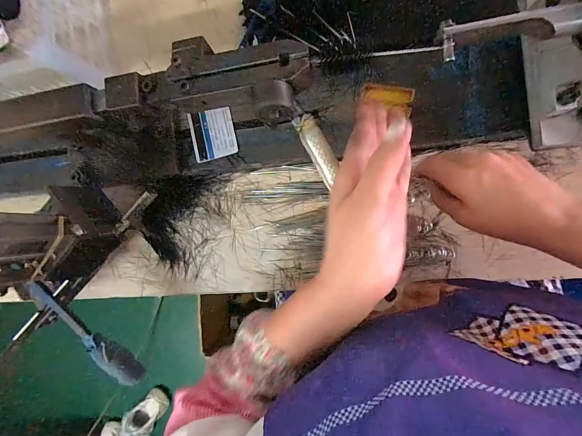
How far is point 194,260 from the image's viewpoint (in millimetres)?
422

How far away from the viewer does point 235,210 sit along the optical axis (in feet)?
1.35

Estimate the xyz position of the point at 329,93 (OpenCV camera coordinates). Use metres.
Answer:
(0.043, -0.141, 0.350)

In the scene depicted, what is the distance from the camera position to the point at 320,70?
0.36 metres

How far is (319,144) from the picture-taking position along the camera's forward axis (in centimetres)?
25.0

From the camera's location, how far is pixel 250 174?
406 mm

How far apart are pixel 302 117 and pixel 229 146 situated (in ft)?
0.48

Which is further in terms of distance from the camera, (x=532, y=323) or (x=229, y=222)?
(x=229, y=222)

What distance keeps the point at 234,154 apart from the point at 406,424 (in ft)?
1.00

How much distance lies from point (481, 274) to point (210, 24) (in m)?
0.46

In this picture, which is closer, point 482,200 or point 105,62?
point 482,200

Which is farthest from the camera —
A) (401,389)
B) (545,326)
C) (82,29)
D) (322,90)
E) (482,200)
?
(82,29)

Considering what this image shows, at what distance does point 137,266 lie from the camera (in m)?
0.43

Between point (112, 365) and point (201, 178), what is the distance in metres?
0.24

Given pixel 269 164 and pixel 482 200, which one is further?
pixel 269 164

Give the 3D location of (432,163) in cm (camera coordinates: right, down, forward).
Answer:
(13.5, -5.1, 29.3)

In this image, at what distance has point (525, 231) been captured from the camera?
0.26 metres

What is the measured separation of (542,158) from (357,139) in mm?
261

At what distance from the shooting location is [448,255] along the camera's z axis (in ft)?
1.19

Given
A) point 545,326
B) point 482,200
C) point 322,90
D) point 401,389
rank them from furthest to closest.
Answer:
point 322,90 > point 482,200 > point 545,326 > point 401,389

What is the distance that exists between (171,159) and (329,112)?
20.9cm

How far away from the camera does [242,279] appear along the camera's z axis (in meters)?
0.41

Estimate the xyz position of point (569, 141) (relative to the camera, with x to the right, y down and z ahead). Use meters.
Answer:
(0.243, -0.066, 0.269)
